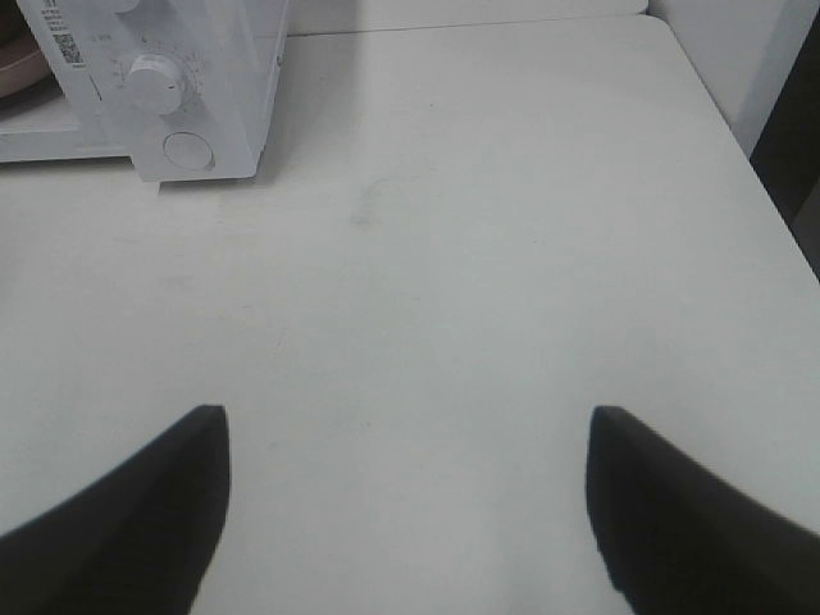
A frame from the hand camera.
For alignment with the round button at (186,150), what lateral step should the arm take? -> Left: 164 mm
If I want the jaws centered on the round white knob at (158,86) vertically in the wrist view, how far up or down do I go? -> Up: 41 mm
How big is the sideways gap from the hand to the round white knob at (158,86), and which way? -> Left: 162 mm
